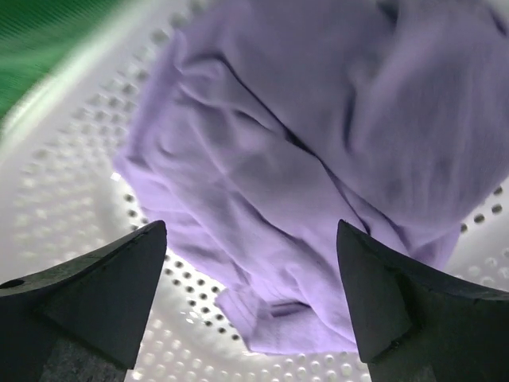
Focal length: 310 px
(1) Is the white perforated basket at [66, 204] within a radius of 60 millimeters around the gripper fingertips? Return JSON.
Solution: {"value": false}
